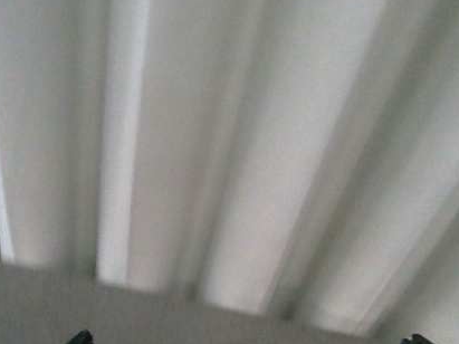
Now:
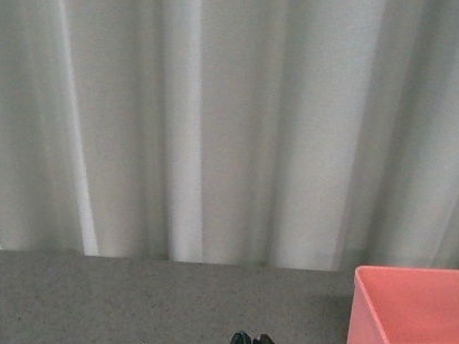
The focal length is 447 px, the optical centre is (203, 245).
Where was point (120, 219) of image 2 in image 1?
[40, 229]
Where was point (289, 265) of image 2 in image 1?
[216, 301]
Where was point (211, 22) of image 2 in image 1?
[160, 54]
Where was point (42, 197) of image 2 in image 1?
out of view
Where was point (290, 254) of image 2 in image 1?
[219, 291]
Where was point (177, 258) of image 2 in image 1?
[99, 276]
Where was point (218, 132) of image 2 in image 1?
[155, 168]
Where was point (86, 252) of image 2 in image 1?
[1, 255]
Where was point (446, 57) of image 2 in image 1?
[413, 137]
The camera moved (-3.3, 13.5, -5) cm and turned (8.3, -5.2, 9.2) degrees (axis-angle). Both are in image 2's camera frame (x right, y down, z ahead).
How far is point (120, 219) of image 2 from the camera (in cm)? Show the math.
In image 1: (40, 229)
Lens distortion: small
Corrected for the turn = (40, 229) rotated by (-8.3, 5.2, -9.2) degrees = (88, 316)
Parallax in y = 316 − 219 = 97 px
Pixels from centre = 316 − 245 = 71 px
Depth = (focal length × move down − pixels from centre × move ahead) ÷ parallax = (447 × 13.5 − 71 × (-5)) ÷ 97 = (6034.5 − (-355)) ÷ 97 = 6389.5 ÷ 97 = 65.9 cm
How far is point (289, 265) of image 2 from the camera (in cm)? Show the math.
In image 1: (216, 301)
Lens distortion: small
Corrected for the turn = (216, 301) rotated by (-8.3, 5.2, -9.2) degrees = (272, 363)
Parallax in y = 363 − 265 = 98 px
Pixels from centre = 363 − 245 = 118 px
Depth = (focal length × move down − pixels from centre × move ahead) ÷ parallax = (447 × 13.5 − 118 × (-5)) ÷ 98 = (6034.5 − (-590)) ÷ 98 = 6624.5 ÷ 98 = 67.6 cm
